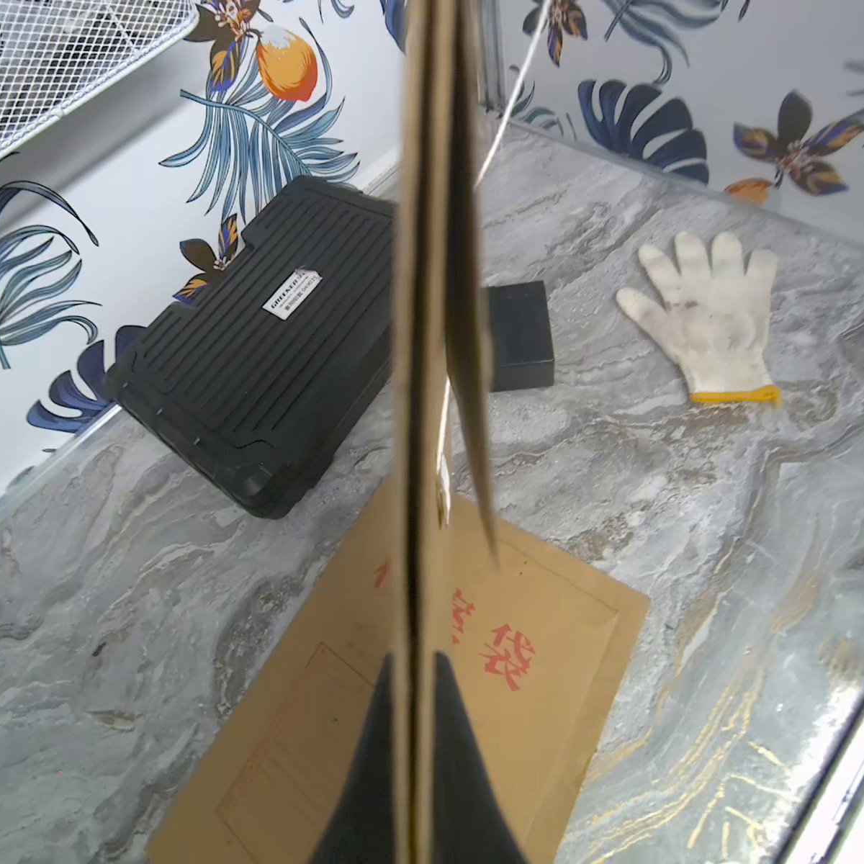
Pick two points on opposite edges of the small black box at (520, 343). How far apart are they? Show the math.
Physical span ~ 10.8 cm
Endpoints: (517, 285), (523, 388)
Span in pixels = sqrt((523 - 517)**2 + (388 - 285)**2) = 103 px
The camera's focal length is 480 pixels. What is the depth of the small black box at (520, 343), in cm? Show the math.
Depth = focal length * physical span / span in pixels = 480 * 10.8 / 103 = 50.3 cm
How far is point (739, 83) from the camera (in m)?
0.550
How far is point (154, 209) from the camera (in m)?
0.552
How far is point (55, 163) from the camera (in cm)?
46.7
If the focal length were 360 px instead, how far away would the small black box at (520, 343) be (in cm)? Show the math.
Depth = focal length * physical span / span in pixels = 360 * 10.8 / 103 = 37.7 cm
